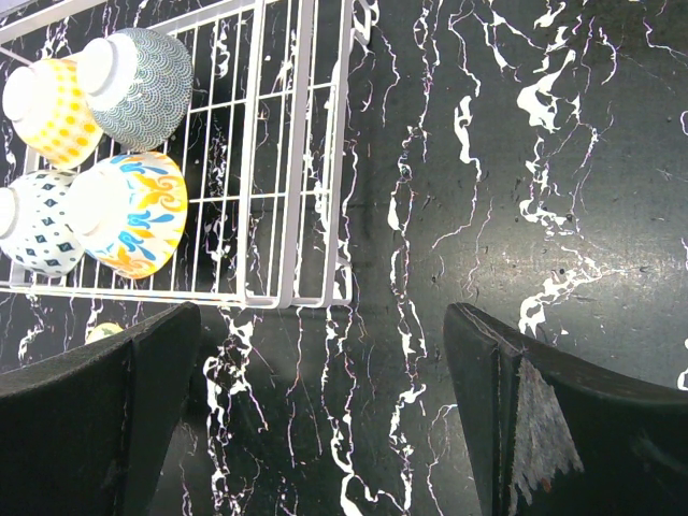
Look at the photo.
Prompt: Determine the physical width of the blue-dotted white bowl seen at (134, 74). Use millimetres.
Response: 98mm.

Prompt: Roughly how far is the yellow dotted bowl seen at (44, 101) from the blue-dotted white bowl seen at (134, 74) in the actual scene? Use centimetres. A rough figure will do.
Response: 12cm.

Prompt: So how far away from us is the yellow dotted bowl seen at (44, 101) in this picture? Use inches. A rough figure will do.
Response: 16in.

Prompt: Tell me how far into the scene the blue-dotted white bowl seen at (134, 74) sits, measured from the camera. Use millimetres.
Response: 354mm.

